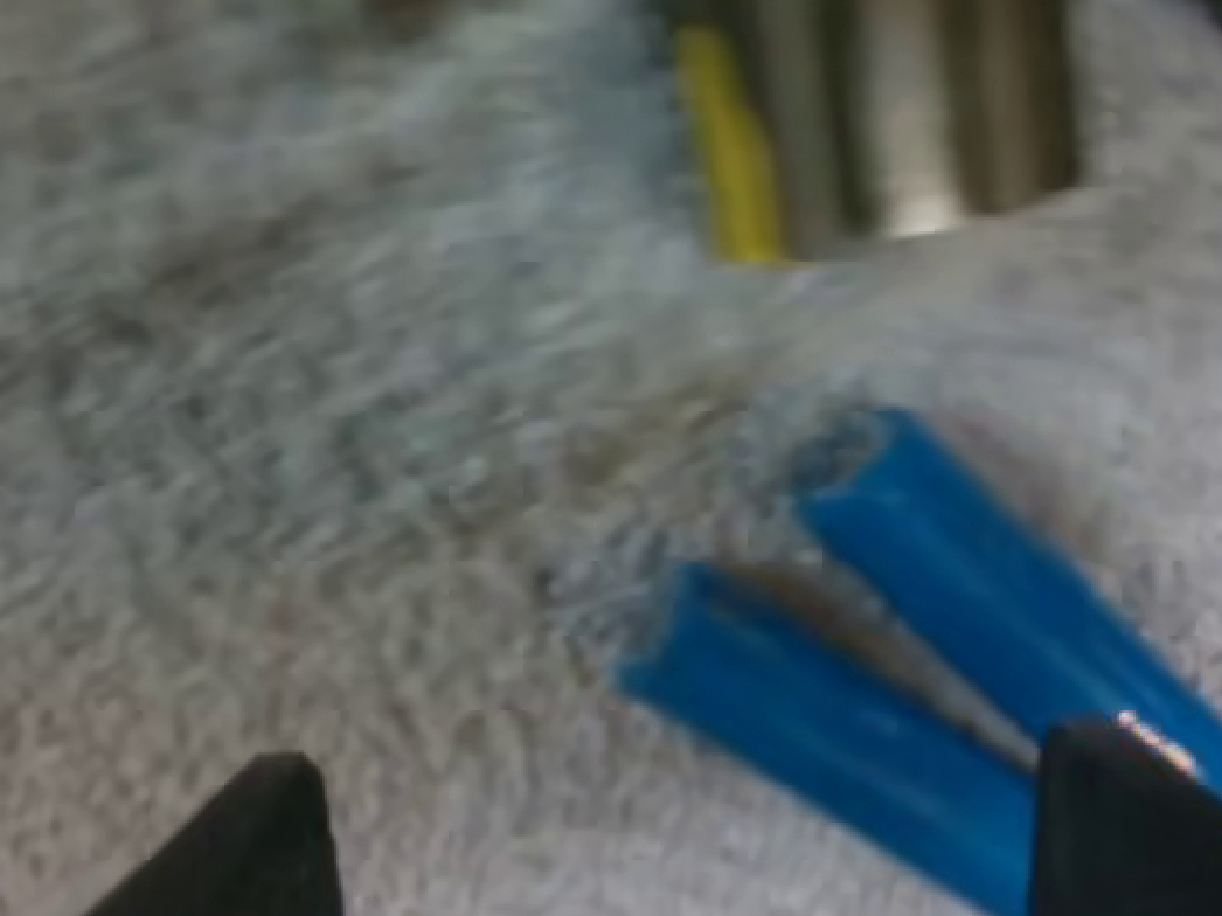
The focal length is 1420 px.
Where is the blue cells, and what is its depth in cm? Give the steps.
Location: (996, 587)
Edges: (986, 695), (1090, 584)
Apparent size = sqrt((1090 - 986)^2 + (695 - 584)^2) = 152 px
Real size ≈ 1.9 cm
Distance from the camera = focal length * real size / apparent size = 1420 * 1.9 / 152 = 17.8 cm
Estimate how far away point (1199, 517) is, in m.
0.180
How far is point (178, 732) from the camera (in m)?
0.181
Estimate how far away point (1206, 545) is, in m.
0.181
